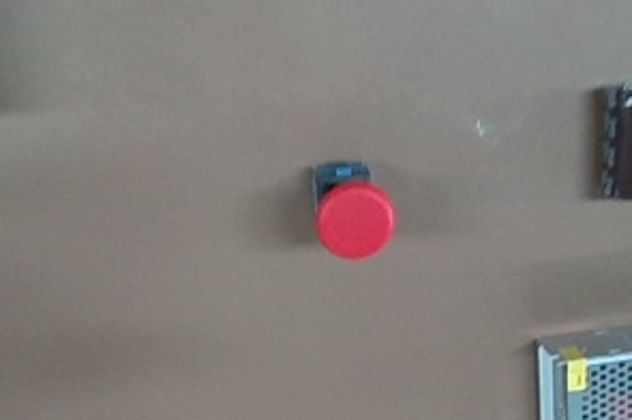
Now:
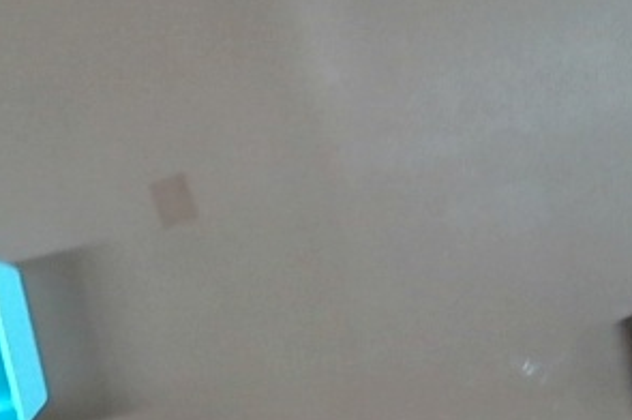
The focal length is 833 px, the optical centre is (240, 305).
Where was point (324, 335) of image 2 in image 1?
[263, 53]
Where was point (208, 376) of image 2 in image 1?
[123, 81]
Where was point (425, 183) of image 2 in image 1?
out of view
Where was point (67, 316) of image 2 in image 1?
out of view
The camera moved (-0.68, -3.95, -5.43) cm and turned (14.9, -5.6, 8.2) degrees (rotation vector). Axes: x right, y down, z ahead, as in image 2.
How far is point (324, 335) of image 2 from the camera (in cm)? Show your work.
Same point in image 1: (263, 53)
Lens distortion: small
Without the rotation = (263, 53) rotated by (-14.9, 5.6, -8.2) degrees = (323, 269)
Parallax in y = 269 − 335 = -66 px
Pixels from centre = 269 − 305 = -36 px
Depth = (focal length × move down − pixels from centre × move ahead) / parallax = (833 × (-3.95) − (-36) × (-5.43)) / (-66) = (-3290.35 − 195.48) / (-66) = -3485.83 / (-66) = 52.8 cm
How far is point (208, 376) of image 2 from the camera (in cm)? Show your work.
Same point in image 1: (123, 81)
Lens distortion: small
Without the rotation = (123, 81) rotated by (-14.9, 5.6, -8.2) degrees = (194, 316)
Parallax in y = 316 − 376 = -60 px
Pixels from centre = 316 − 305 = 11 px
Depth = (focal length × move down − pixels from centre × move ahead) / parallax = (833 × (-3.95) − 11 × (-5.43)) / (-60) = (-3290.35 − (-59.73)) / (-60) = -3230.62 / (-60) = 53.8 cm
